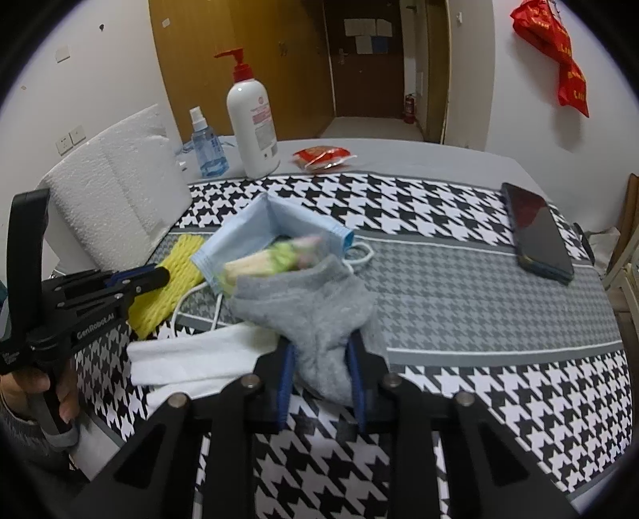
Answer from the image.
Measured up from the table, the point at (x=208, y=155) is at 4 cm.
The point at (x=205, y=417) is 8 cm above the table.
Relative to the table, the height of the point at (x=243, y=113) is 10 cm.
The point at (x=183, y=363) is 2 cm above the table.
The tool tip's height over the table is 3 cm.
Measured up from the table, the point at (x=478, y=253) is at 0 cm.
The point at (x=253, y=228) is 3 cm above the table.
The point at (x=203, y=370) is 2 cm above the table.
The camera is 15 cm above the table.
